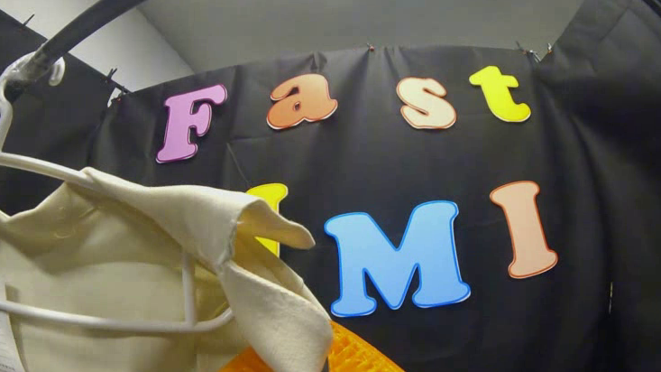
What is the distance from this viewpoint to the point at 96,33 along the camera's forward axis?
1353 millimetres

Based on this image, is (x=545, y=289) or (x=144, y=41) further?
(x=144, y=41)

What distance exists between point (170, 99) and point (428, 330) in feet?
4.078

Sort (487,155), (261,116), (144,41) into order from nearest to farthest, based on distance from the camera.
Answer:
(487,155) → (261,116) → (144,41)

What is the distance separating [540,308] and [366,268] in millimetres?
489

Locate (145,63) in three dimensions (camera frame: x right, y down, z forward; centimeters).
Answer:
(-163.4, -127.6, 199.3)

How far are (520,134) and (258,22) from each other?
2434 millimetres

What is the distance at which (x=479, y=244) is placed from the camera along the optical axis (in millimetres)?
629

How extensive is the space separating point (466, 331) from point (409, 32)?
2710mm

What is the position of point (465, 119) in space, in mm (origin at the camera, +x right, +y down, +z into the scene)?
(409, -227, 783)

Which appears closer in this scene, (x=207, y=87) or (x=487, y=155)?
(x=487, y=155)

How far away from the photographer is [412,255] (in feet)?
2.119

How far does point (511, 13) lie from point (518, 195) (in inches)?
99.22

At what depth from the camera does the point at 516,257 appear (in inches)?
23.43

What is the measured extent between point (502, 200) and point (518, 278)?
23.1 cm

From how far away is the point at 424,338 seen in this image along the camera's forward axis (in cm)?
55.7

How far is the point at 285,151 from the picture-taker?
0.837m

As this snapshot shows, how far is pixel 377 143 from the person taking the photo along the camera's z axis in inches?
31.22

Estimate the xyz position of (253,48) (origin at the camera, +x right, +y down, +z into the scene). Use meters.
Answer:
(-0.735, -1.559, 2.502)

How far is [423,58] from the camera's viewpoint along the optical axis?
923 millimetres

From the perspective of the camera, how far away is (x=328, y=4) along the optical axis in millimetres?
2046

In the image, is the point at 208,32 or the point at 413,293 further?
the point at 208,32

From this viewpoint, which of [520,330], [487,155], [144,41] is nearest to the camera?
[520,330]
